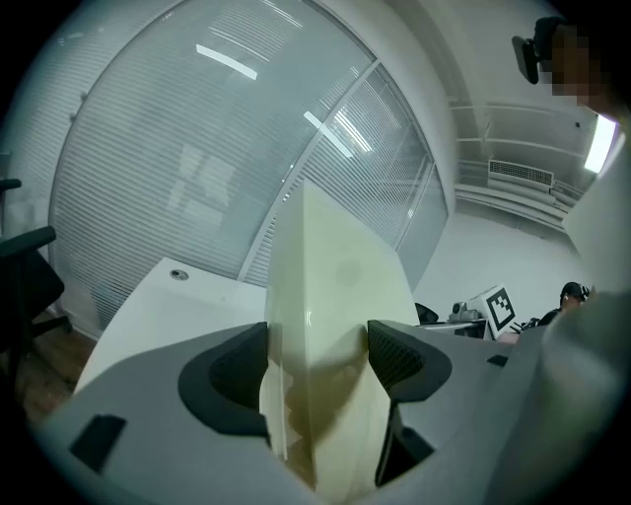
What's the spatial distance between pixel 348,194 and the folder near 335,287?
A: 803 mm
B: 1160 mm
A
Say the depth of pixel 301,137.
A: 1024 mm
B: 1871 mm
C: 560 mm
C
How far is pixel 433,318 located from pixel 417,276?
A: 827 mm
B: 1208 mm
A
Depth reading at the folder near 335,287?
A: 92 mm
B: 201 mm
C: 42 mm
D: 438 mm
A
